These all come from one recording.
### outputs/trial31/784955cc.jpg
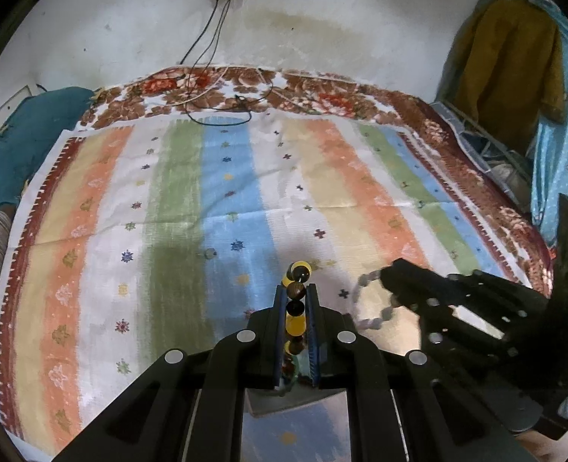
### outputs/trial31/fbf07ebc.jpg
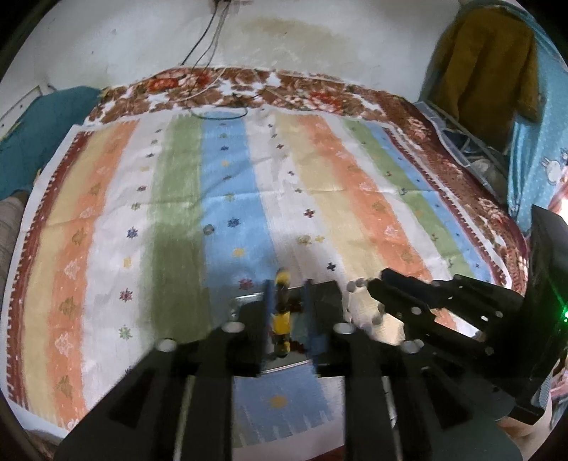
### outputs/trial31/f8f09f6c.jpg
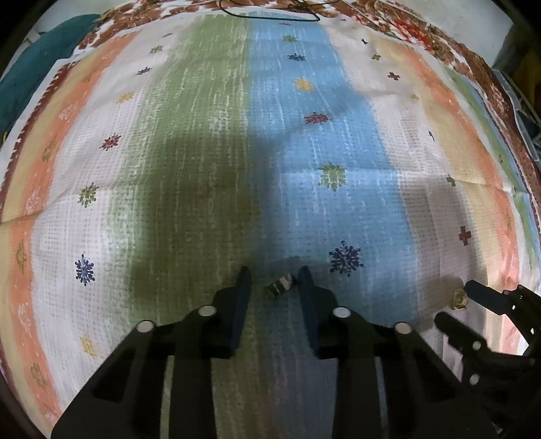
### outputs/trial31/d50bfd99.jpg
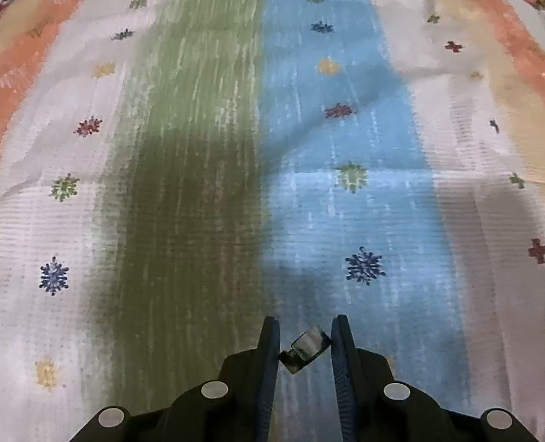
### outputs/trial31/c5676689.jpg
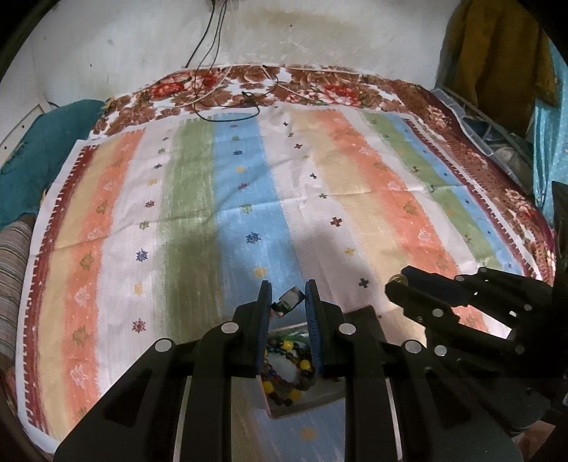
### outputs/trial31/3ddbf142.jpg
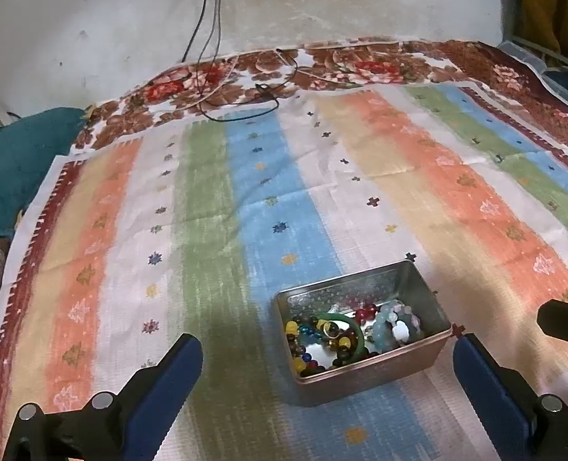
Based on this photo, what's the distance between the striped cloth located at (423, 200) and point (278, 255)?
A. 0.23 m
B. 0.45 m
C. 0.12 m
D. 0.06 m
A
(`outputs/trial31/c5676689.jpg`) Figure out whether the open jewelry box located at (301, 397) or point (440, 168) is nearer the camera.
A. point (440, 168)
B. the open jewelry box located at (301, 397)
B
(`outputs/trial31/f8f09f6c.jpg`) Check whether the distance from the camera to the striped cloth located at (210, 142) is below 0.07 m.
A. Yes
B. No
B
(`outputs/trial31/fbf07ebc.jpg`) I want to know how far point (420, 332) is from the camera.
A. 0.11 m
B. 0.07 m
A
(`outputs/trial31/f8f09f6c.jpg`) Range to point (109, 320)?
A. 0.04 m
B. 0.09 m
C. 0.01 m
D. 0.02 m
B
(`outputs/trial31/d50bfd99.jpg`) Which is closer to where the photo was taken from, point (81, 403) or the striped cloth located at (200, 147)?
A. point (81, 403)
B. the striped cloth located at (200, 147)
A
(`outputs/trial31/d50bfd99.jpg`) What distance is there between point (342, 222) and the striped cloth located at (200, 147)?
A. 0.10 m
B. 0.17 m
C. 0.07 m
A
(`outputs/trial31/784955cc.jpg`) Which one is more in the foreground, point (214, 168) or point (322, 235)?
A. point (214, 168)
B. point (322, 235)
B
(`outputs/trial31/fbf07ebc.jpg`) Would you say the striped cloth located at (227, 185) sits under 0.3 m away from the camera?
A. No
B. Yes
A
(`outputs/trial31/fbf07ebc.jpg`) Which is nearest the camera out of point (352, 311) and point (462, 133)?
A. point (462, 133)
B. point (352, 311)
B
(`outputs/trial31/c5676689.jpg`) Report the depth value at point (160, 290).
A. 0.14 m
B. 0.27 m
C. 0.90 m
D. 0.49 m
B
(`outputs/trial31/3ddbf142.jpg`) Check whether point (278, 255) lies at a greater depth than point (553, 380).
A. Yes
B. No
A
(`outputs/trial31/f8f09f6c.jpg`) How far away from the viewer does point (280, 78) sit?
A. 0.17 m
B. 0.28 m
A
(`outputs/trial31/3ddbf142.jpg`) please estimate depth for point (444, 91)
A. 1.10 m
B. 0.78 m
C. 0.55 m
B
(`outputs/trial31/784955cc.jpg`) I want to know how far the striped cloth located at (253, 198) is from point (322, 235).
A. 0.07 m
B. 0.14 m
B
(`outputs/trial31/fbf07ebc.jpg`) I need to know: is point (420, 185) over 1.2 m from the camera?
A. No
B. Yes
A
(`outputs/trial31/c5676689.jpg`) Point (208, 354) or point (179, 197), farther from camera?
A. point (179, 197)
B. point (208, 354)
A
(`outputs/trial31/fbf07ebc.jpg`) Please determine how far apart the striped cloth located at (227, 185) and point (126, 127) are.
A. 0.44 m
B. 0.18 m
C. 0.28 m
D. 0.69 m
A
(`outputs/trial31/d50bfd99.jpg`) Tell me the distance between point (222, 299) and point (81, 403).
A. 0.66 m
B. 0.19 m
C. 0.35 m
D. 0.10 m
D
